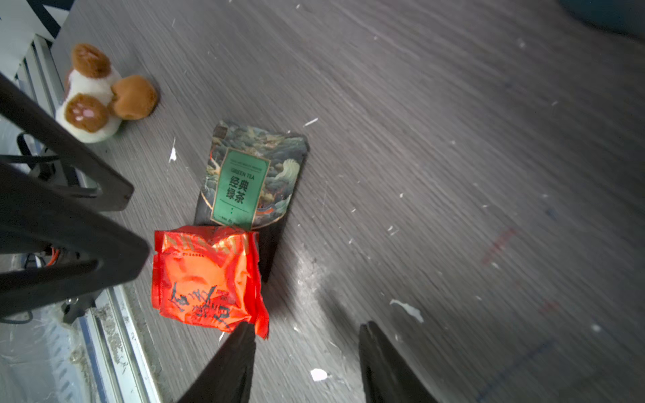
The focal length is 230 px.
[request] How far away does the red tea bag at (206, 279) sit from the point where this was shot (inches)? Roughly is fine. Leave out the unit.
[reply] 5
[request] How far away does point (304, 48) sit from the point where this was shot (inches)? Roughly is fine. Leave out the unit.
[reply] 6
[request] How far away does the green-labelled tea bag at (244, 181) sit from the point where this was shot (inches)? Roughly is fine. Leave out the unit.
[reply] 6
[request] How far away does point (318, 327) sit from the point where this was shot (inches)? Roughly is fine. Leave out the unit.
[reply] 5
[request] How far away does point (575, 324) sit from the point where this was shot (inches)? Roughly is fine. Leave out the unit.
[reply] 3
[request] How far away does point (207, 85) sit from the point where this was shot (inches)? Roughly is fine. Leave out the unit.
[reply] 7
